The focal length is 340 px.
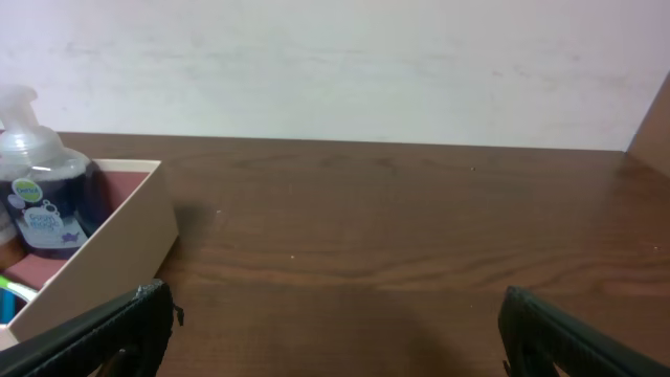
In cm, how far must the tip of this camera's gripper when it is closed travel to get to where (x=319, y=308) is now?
21.9

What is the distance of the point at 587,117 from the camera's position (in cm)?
58.4

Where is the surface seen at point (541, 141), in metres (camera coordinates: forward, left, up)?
(0.609, -0.379, 0.082)

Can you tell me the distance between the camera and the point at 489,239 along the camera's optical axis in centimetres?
39.2

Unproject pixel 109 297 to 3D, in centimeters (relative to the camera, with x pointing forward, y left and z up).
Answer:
(25.2, 16.7, -8.3)

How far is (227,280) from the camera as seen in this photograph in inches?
12.81

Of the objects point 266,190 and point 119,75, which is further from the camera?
point 119,75

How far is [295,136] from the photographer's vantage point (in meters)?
0.611

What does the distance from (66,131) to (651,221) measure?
92.4cm

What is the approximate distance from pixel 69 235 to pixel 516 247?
1.505 feet

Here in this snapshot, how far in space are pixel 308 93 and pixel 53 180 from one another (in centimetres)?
37.5

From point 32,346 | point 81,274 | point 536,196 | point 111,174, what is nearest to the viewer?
point 32,346

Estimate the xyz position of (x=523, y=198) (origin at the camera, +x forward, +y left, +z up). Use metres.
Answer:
(0.473, -0.269, -0.016)

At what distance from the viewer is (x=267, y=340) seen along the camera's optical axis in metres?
0.271

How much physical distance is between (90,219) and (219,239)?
12.2 centimetres

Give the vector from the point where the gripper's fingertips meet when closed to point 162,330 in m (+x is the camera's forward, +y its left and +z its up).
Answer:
(-0.003, 0.046, -0.004)

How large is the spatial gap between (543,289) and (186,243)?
0.368 meters

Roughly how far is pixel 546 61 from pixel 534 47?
0.108 ft

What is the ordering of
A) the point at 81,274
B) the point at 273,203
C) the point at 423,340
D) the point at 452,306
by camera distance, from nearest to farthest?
the point at 81,274, the point at 423,340, the point at 452,306, the point at 273,203

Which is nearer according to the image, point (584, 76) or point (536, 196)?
point (536, 196)

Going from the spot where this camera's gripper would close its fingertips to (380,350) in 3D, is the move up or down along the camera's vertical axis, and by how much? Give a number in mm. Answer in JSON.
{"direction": "down", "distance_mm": 95}

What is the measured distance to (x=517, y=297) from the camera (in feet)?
0.281

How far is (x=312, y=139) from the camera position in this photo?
24.29 inches

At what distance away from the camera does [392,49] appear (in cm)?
52.9

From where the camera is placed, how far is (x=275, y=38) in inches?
20.58

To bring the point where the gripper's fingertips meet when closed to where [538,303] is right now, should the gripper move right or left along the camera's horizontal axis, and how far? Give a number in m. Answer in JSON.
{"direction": "right", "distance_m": 0.049}

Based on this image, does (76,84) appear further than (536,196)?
Yes
